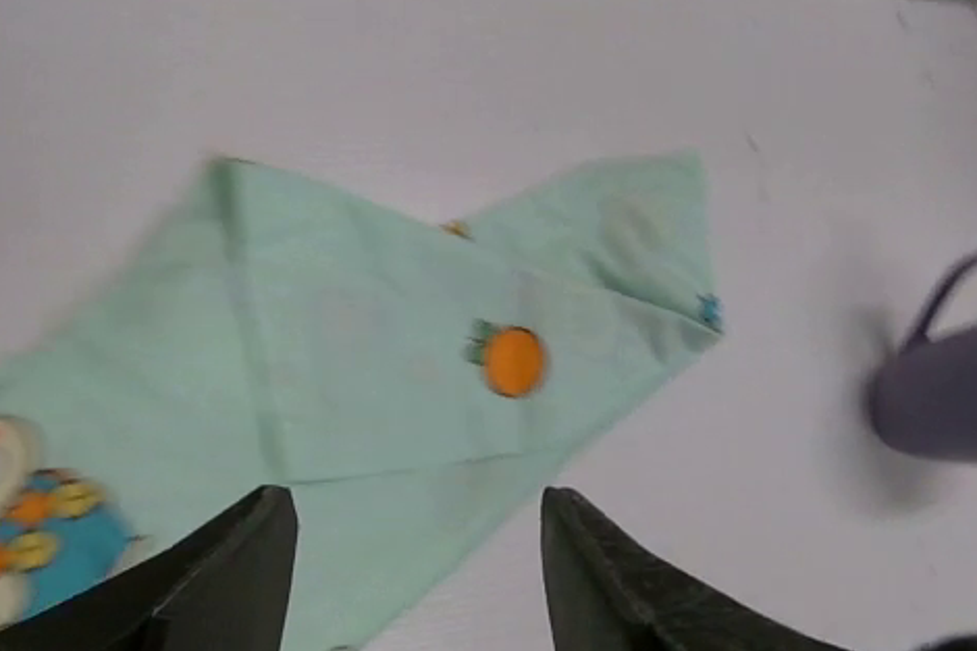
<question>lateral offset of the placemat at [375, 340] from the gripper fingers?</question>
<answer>Close to 0.026m to the left.</answer>
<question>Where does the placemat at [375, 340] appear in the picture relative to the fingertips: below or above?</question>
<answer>In the picture, the placemat at [375, 340] is above the fingertips.</answer>
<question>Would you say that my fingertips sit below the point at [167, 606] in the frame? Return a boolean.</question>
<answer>False.</answer>
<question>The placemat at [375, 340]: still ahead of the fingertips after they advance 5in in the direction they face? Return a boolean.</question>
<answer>true</answer>
